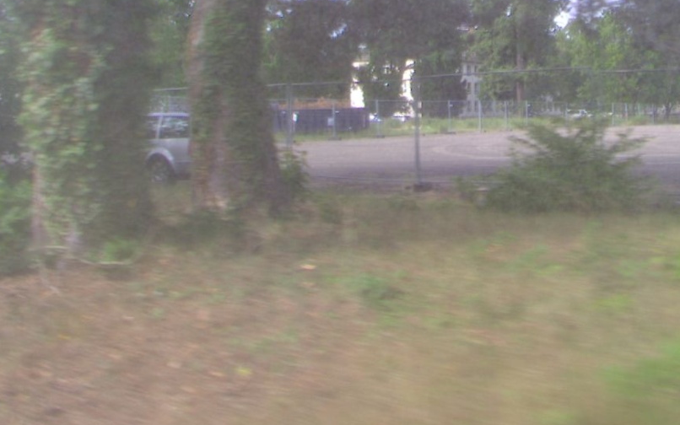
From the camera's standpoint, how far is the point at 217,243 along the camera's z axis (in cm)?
652

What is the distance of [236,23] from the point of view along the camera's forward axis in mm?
8438

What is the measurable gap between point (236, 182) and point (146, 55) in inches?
81.3

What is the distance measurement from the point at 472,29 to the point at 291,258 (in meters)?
10.4

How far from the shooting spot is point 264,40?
8.65 metres

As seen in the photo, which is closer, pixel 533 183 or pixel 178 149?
pixel 533 183

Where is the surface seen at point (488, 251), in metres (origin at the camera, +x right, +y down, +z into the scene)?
(1.20, 0.31, 6.66)

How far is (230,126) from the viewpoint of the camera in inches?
327

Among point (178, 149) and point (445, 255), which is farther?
point (178, 149)

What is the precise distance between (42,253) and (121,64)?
4.58 feet

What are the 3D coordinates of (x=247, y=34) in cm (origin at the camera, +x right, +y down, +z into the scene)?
(-93, -174, 850)

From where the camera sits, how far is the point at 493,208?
9.61 meters

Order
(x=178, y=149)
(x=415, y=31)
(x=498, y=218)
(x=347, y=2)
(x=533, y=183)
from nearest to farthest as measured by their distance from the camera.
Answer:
(x=498, y=218)
(x=533, y=183)
(x=415, y=31)
(x=178, y=149)
(x=347, y=2)

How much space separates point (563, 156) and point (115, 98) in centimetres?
651

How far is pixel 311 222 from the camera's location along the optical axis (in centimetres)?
858

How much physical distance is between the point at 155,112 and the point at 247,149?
200 centimetres

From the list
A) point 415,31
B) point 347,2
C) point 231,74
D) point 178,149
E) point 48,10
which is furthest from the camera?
point 347,2

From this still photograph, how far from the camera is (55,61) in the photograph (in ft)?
19.9

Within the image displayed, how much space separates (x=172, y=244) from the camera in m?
6.51

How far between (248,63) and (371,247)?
2568 millimetres

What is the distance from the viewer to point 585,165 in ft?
35.9

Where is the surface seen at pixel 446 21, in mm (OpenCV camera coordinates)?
(2037, -3491, 15473)

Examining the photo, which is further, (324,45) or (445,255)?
(324,45)
